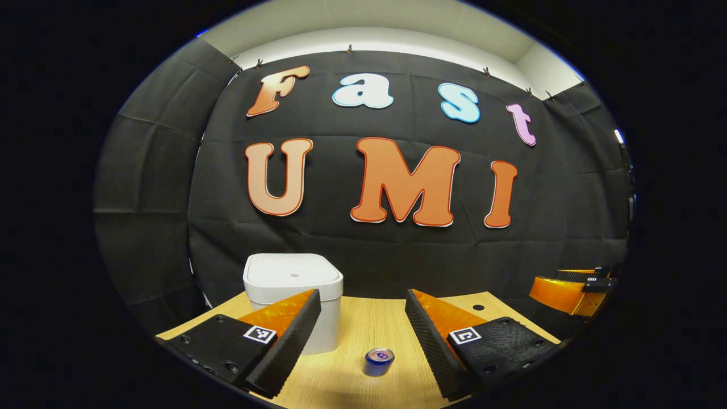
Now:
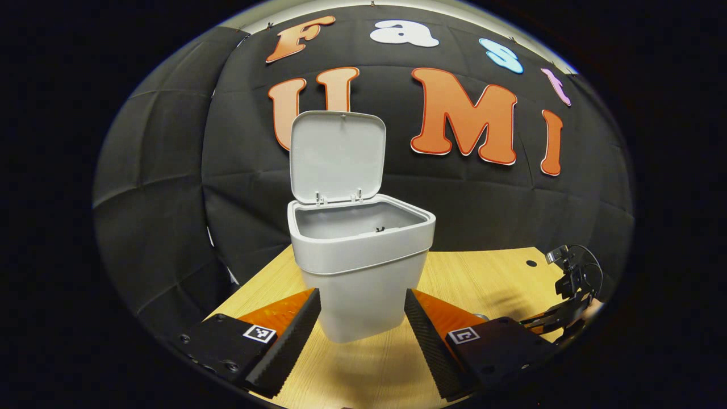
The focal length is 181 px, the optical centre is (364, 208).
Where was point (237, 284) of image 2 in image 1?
[210, 307]
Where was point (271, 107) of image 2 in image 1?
[246, 166]
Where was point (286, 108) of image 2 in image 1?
[257, 171]
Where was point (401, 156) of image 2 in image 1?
[344, 222]
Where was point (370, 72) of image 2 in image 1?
[323, 143]
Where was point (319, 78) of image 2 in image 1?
[283, 147]
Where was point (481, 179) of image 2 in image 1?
[417, 241]
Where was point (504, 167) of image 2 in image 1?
[441, 229]
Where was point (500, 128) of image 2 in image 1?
[436, 193]
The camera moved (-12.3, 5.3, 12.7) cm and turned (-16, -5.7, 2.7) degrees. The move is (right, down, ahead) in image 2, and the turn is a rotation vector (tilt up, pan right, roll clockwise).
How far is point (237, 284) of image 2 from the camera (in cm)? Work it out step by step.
Same point in image 1: (210, 307)
Lens distortion: too large to triangulate
Depth ≈ 71.0 cm
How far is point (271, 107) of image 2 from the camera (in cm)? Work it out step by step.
Same point in image 1: (246, 166)
Lens distortion: too large to triangulate
Depth ≈ 48.2 cm
